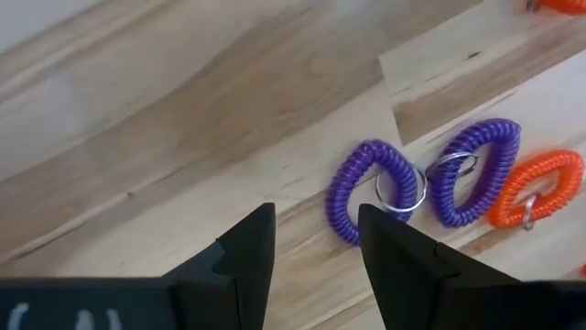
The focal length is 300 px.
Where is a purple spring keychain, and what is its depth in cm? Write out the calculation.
Position in the image: (497, 132)
Edge pixels: (437, 215), (513, 122)
Size in the image = sqrt((513 - 437)^2 + (215 - 122)^2) = 120 px
Actual size: about 6.0 cm
Depth = focal length * actual size / size in the image = 300 * 6.0 / 120 = 15.0 cm
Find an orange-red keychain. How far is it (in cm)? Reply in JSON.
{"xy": [562, 160], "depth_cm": 16.4}
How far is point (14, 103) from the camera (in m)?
0.10
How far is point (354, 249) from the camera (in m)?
0.17
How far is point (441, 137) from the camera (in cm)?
14.8
